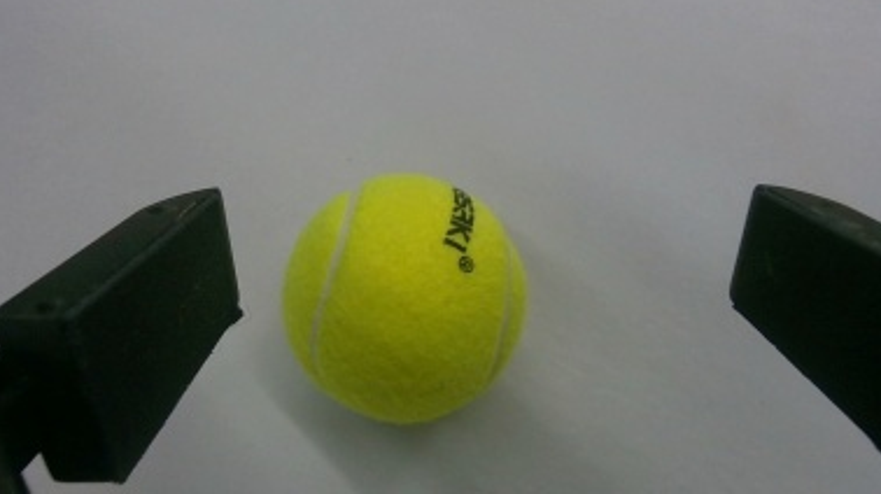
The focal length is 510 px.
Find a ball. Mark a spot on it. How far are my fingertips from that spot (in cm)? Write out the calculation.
Where the fingertips would meet: pixel (486, 243), depth ≈ 11.2 cm
Ball: pixel (406, 297), depth ≈ 11.1 cm
Ahead = object depth - fingertip depth = 11.1 - 11.2 = -0.1 cm
Right of the fingertips ≈ -1.8 cm
Down from the fingertips ≈ 1.2 cm
Total distance = √(ahead² + right² + down²) = √((-0.1)² + (-1.8)² + 1.2²) = 2.2 cm
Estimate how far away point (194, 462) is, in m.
0.15
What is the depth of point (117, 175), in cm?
20.8
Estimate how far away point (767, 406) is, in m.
0.16
